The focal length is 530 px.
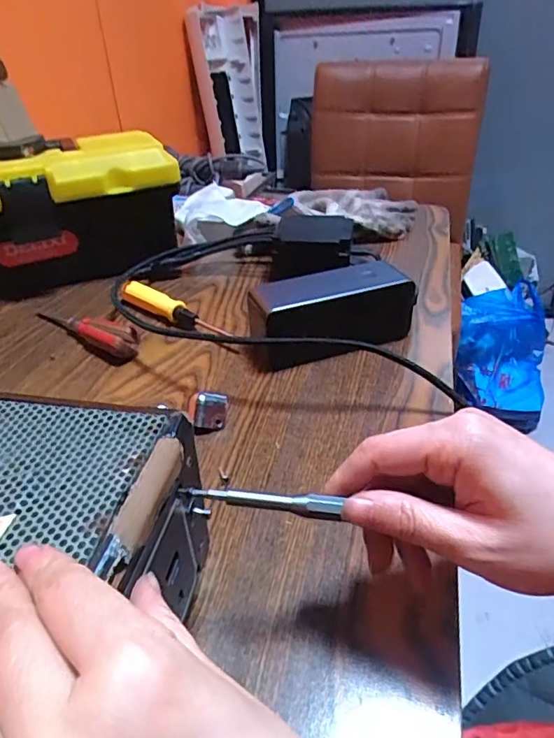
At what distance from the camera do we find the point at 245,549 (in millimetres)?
287

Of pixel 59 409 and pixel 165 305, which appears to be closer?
pixel 59 409

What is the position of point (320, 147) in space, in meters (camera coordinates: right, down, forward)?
(0.114, -0.587, 1.401)

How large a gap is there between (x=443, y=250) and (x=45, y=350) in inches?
16.94

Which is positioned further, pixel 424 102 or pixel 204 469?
pixel 424 102

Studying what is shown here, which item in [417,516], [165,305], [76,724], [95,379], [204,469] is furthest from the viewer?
[165,305]

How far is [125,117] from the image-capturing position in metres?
1.84

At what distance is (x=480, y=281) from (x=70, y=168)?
1183mm

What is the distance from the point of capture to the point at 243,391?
1.310 feet

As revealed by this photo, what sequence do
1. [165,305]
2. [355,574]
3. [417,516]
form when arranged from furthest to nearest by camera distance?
[165,305]
[355,574]
[417,516]

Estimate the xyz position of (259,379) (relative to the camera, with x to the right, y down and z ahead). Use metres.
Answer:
(-0.014, 0.008, 0.413)

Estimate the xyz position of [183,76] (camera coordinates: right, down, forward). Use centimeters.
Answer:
(-29.2, -91.5, 165.1)

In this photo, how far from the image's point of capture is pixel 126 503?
0.19m

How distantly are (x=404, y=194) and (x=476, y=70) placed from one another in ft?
0.94

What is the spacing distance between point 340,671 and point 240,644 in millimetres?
47

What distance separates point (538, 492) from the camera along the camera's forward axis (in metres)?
0.19

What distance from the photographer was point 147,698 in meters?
0.11

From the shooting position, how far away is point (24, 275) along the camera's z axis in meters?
0.53

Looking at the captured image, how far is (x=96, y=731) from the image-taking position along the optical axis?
10.5 cm

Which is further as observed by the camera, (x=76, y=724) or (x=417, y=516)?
(x=417, y=516)

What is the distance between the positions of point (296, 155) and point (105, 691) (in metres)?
1.67

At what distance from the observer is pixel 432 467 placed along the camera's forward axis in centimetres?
20.6

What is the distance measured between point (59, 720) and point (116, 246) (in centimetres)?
50.2
